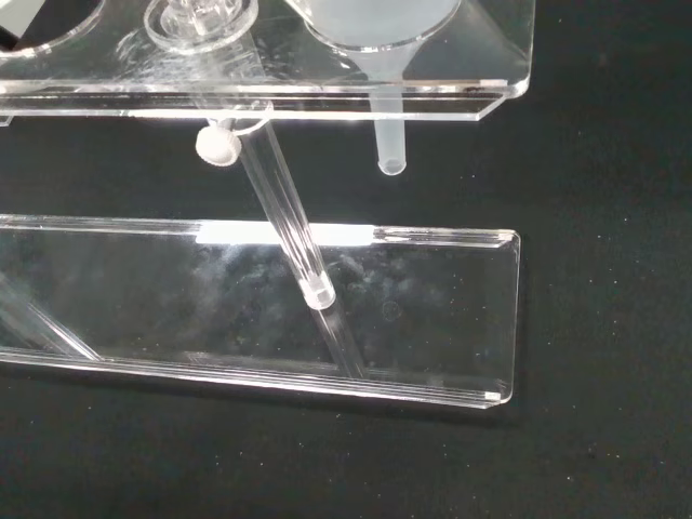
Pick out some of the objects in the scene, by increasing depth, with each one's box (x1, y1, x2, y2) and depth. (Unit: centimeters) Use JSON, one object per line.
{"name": "white plastic funnel", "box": [285, 0, 460, 175], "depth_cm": 17.3}
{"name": "clear glass tube", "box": [241, 122, 336, 310], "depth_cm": 24.8}
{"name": "clear acrylic rack", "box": [0, 0, 534, 408], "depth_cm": 35.0}

